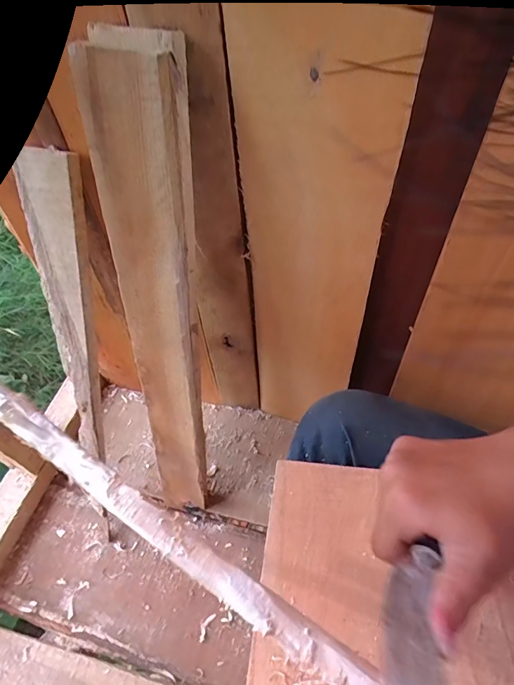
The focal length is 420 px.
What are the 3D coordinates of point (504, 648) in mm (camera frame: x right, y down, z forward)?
(162, 200, 277)

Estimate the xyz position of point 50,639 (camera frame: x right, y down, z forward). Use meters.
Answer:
(-0.241, 0.346, 0.495)

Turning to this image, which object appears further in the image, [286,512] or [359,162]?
[286,512]

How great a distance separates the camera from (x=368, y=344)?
1.535 feet

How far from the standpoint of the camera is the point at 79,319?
0.407m

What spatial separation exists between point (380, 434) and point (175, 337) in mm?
209

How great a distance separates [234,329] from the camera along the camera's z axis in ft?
1.651

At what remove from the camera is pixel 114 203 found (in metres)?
0.318

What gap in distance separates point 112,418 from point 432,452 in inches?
20.48

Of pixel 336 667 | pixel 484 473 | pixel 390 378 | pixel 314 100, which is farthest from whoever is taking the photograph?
pixel 390 378

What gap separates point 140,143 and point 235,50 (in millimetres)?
84

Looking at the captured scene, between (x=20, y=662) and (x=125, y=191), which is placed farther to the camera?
(x=20, y=662)

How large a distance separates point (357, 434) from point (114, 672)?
0.384 metres

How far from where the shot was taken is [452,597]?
7.91 inches

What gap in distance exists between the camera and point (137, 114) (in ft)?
0.894

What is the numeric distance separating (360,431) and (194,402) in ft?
0.552

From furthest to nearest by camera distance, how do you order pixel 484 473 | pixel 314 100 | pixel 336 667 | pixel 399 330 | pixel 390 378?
pixel 390 378, pixel 399 330, pixel 314 100, pixel 484 473, pixel 336 667

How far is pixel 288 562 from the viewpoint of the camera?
32.5 cm

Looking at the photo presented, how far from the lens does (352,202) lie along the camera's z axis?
1.074ft

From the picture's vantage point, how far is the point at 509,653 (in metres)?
0.276

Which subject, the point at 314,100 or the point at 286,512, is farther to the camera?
the point at 286,512

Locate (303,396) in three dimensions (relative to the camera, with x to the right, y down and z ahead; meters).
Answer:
(0.063, 0.072, 0.572)

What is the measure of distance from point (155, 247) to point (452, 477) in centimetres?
25.9
